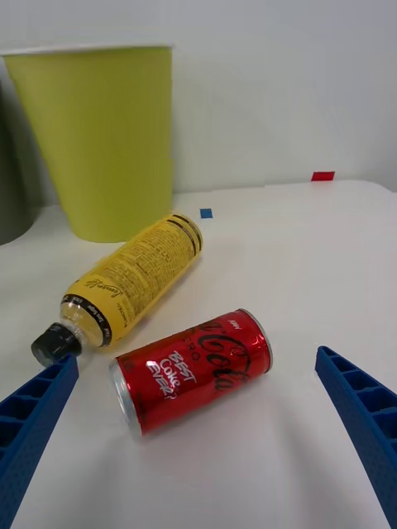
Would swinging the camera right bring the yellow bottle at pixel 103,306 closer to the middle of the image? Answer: no
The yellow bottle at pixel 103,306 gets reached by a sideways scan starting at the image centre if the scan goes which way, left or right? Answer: left
